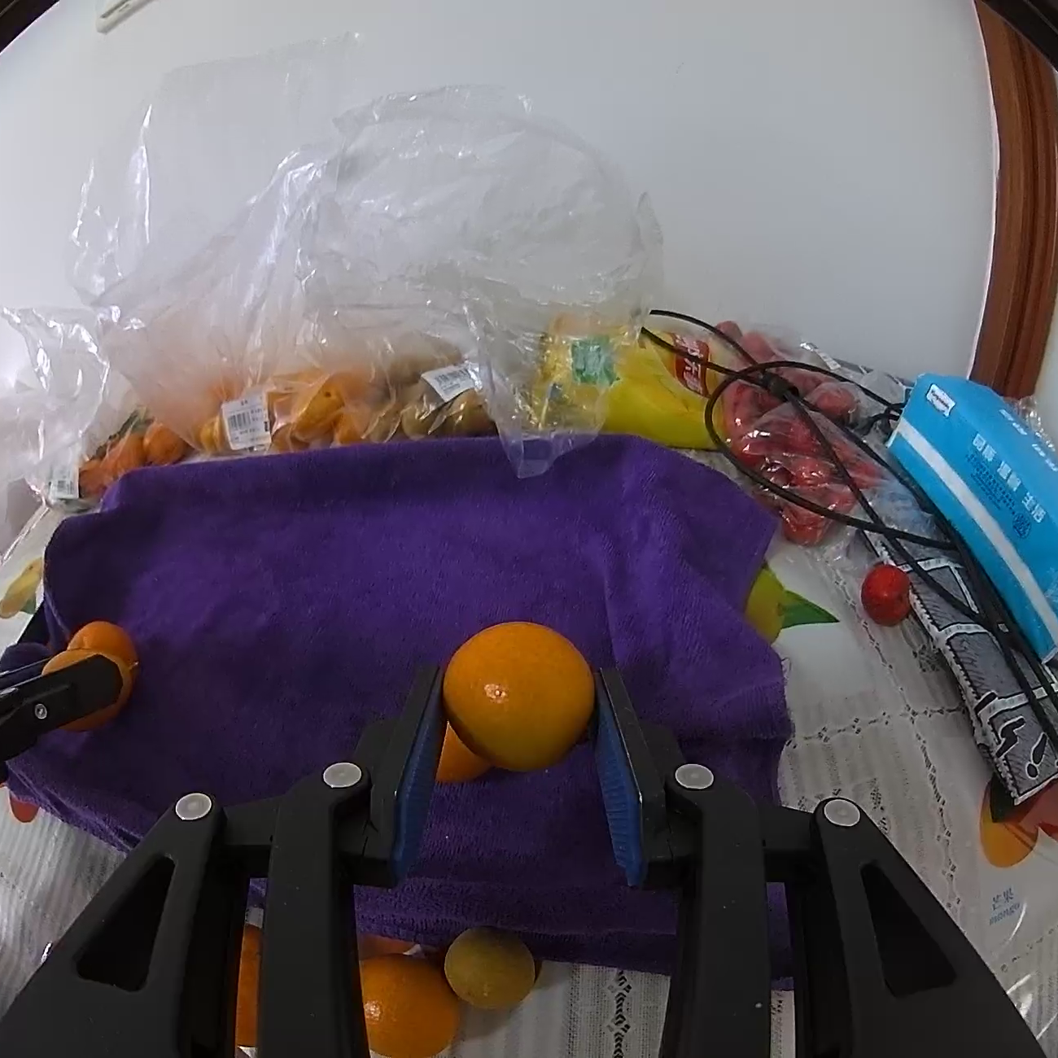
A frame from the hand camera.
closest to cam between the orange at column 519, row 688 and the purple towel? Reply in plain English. the orange
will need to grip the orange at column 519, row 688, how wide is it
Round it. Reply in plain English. It's about 3 cm across.
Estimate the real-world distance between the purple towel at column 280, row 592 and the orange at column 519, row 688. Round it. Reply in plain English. Around 17 cm, point to point.
